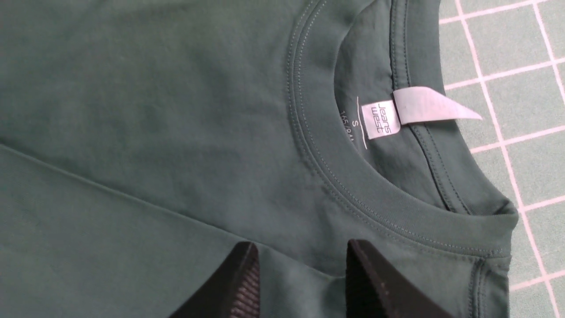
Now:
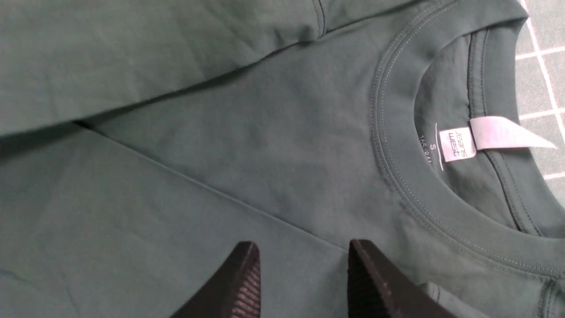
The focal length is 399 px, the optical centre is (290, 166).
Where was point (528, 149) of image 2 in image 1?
[454, 121]
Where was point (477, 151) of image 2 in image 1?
[402, 126]
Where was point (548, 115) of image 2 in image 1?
[474, 84]
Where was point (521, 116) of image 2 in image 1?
[447, 86]
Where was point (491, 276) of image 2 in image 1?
[420, 260]
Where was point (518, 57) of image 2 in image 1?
[442, 21]
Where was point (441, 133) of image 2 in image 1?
[363, 108]
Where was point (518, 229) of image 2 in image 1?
[446, 208]
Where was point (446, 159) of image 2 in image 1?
[370, 136]
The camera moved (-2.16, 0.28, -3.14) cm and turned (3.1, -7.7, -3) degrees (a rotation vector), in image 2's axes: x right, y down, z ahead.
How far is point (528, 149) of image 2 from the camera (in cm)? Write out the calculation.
Same point in image 1: (454, 121)
Lens distortion: small
Corrected for the turn = (454, 121) rotated by (-3.1, 7.7, 3) degrees = (522, 151)
Shift in x = 522 - 528 = -6 px, too small to triangulate
Depth ≈ 25.4 cm
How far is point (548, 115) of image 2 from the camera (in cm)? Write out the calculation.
Same point in image 1: (474, 84)
Lens distortion: small
Corrected for the turn = (474, 84) rotated by (-3.1, 7.7, 3) degrees = (545, 113)
Shift in x = 545 - 548 = -3 px, too small to triangulate
Depth ≈ 26.3 cm
